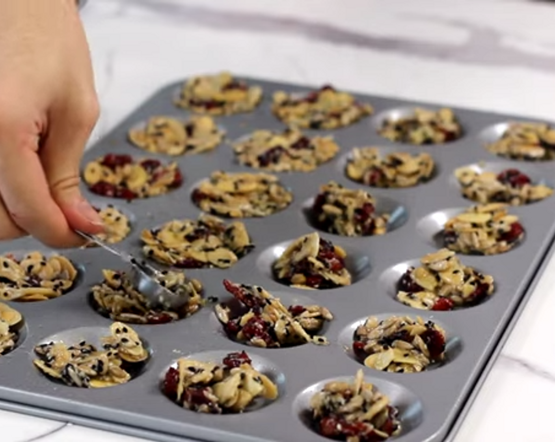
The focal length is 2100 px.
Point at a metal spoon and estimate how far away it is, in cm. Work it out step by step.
Pixel: (144, 278)
Endpoints: (77, 230), (179, 307)
Apparent size = √((179 - 77)² + (307 - 230)²) = 128 px
True size ≈ 5.3 cm
Depth = focal length · true size / apparent size = 2100 · 5.3 / 128 = 87.0 cm
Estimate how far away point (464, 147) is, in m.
1.032
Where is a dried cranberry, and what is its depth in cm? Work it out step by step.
Pixel: (513, 178)
Endpoints: (497, 175), (530, 181)
Apparent size = √((530 - 497)² + (181 - 175)²) = 34 px
True size ≈ 1.6 cm
Depth = focal length · true size / apparent size = 2100 · 1.6 / 34 = 98.8 cm
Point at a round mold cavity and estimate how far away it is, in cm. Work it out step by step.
Pixel: (382, 386)
Endpoints: (295, 399), (421, 405)
Apparent size = √((421 - 295)² + (405 - 399)²) = 126 px
True size ≈ 4.8 cm
Depth = focal length · true size / apparent size = 2100 · 4.8 / 126 = 80.0 cm
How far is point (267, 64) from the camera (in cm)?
117.5
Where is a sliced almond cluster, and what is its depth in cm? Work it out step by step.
Pixel: (218, 384)
Endpoints: (163, 383), (276, 387)
Apparent size = √((276 - 163)² + (387 - 383)²) = 113 px
True size ≈ 4.3 cm
Depth = focal length · true size / apparent size = 2100 · 4.3 / 113 = 79.9 cm
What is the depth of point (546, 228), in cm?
93.7
